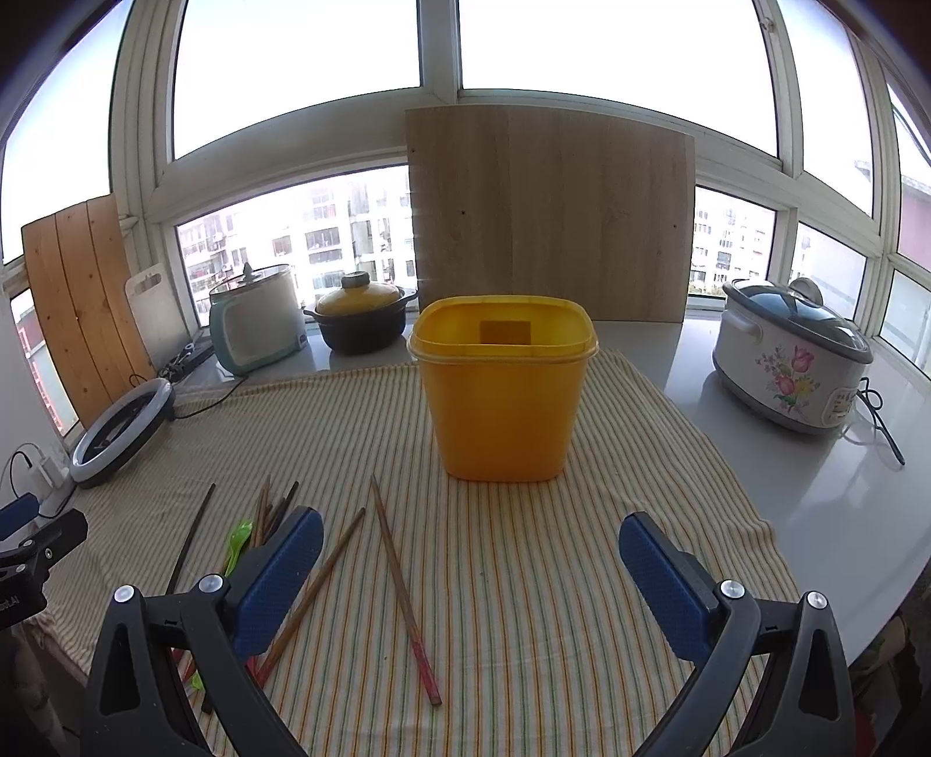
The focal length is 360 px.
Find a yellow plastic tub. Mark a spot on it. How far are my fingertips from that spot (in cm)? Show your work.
Where the fingertips would meet: at (471, 503), depth ≈ 12.9 cm
Yellow plastic tub: at (502, 364), depth ≈ 24.1 cm
Forward = object depth - fingertip depth = 24.1 - 12.9 = 11.2 cm
Right of the fingertips ≈ 2.2 cm
Down from the fingertips ≈ -6.4 cm
Distance = sqrt(forward^2 + right^2 + down^2) = sqrt(11.2^2 + 2.2^2 + (-6.4)^2) = 13.1 cm
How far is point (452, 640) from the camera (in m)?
0.205
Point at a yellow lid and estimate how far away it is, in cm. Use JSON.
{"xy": [360, 295], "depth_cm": 54.0}
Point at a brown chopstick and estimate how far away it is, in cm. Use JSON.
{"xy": [425, 668], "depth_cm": 18.5}
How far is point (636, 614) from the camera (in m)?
0.205
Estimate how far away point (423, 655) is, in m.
0.194
